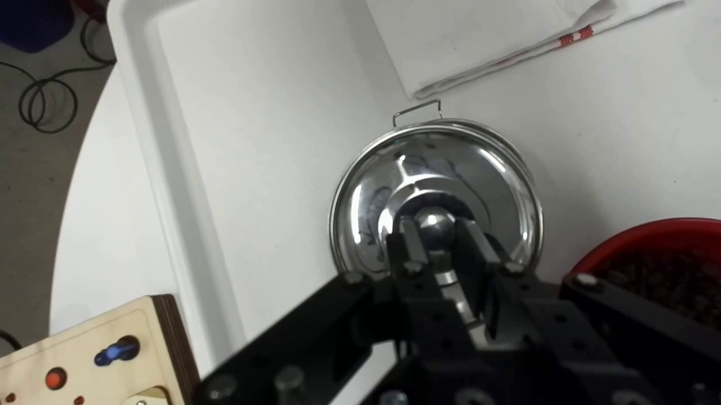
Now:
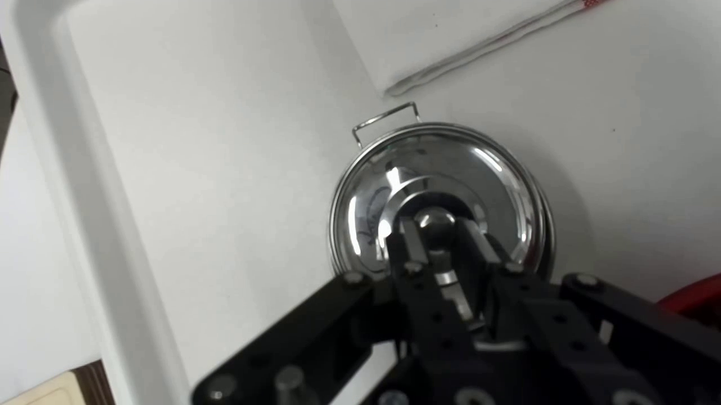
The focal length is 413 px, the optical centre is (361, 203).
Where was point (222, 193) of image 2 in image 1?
[277, 165]
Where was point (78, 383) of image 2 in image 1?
[153, 306]
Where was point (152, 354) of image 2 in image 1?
[213, 289]
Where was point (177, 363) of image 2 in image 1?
[231, 299]
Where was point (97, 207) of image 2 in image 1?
[175, 170]
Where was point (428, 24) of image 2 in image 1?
[448, 47]
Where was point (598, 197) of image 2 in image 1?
[568, 182]
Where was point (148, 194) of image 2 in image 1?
[216, 163]
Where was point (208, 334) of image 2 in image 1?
[258, 277]
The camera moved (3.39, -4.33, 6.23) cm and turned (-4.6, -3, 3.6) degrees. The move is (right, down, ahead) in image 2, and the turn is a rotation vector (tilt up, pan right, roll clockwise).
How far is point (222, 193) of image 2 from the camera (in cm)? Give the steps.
Match in image 1: (277, 165)
Lens distortion: small
Corrected for the turn = (277, 165) rotated by (4.6, 3, -3.6) degrees = (295, 136)
Disparity in x = 295 - 222 = 73 px
Pixels from centre = 295 - 361 = -66 px
Depth = (focal length * move right - pixels from centre * move ahead) / disparity = (413 * 3.39 - (-66) * 6.23) / 73 = (1400.07 - (-411.18)) / 73 = 1811.25 / 73 = 24.8 cm
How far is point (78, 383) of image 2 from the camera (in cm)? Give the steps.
Match in image 1: (153, 306)
Lens distortion: small
Corrected for the turn = (153, 306) rotated by (4.6, 3, -3.6) degrees = (188, 281)
Disparity in x = 188 - 78 = 110 px
Pixels from centre = 188 - 361 = -173 px
Depth = (focal length * move right - pixels from centre * move ahead) / disparity = (413 * 3.39 - (-173) * 6.23) / 110 = (1400.07 - (-1077.79)) / 110 = 2477.86 / 110 = 22.5 cm
